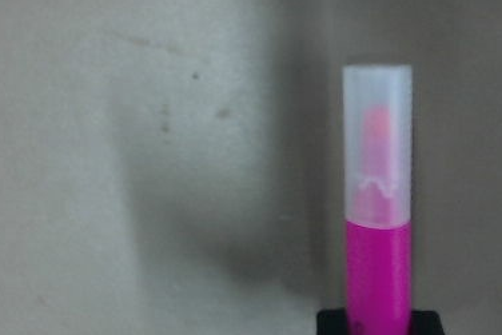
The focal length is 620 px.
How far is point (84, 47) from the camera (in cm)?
15.5
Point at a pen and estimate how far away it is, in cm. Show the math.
Location: (377, 91)
Endpoints: (347, 255), (409, 255)
Apparent span = 409 − 347 = 62 px
Actual span ≈ 1.4 cm
Depth = focal length × actual span ÷ apparent span = 620 × 1.4 ÷ 62 = 14.0 cm
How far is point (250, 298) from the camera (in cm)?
16.8
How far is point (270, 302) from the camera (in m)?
0.168
